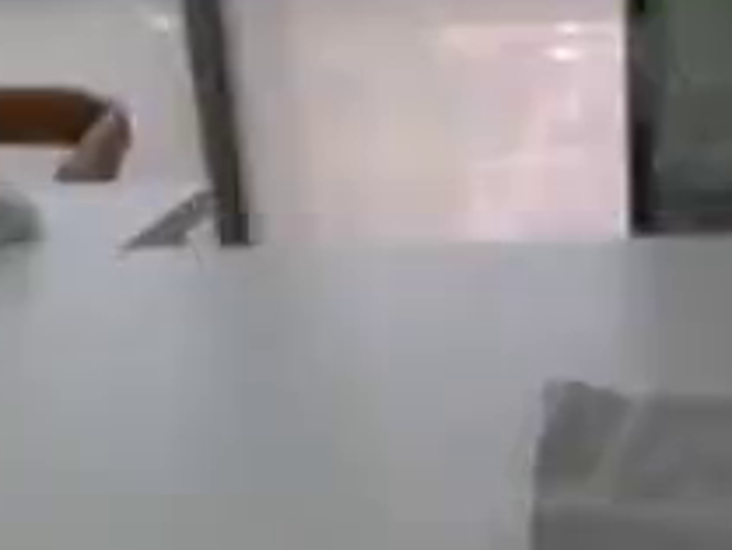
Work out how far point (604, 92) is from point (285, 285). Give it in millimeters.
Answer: 1277 millimeters
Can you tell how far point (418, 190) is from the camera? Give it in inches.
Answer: 78.7 inches
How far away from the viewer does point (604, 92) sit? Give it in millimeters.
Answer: 1866 millimeters
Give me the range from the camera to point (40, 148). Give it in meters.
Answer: 2.046 meters
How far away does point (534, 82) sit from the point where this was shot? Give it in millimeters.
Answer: 1894 millimeters
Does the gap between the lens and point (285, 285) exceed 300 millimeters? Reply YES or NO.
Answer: YES
